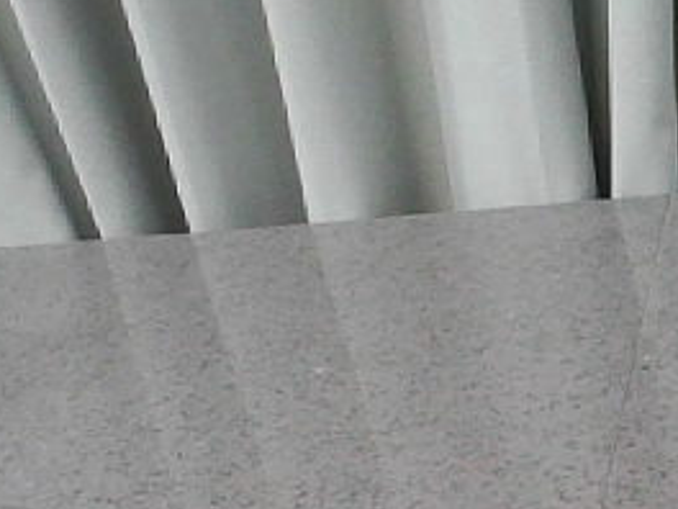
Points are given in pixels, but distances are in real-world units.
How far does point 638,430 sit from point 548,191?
27.5cm

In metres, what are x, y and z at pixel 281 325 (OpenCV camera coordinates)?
(-0.031, 0.038, 0.686)

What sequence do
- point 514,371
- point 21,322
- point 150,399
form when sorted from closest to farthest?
point 514,371
point 150,399
point 21,322

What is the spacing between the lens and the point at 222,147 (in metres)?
0.851

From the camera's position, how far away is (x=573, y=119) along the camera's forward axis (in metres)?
0.747

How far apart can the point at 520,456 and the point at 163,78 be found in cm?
41.1

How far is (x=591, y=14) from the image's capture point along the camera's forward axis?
73.1 centimetres

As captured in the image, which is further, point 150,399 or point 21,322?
point 21,322

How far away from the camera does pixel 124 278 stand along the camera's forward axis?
79.5 centimetres

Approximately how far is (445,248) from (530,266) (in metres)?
0.066

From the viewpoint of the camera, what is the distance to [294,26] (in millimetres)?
778

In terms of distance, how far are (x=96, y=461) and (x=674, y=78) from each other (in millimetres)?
381

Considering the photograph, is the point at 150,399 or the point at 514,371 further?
the point at 150,399

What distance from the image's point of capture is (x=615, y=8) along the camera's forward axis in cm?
70.5

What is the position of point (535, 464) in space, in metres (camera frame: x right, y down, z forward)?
(0.079, 0.084, 0.502)

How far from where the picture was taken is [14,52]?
860 millimetres

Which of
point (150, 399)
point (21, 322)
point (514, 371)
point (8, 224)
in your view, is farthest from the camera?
point (8, 224)

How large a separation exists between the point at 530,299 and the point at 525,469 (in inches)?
6.38

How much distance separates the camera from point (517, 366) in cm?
58.4

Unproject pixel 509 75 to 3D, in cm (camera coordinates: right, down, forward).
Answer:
(9.9, -10.3, 73.7)

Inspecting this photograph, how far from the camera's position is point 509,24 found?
72.5 centimetres

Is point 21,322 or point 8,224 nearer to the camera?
point 21,322

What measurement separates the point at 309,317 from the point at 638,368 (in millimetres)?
198
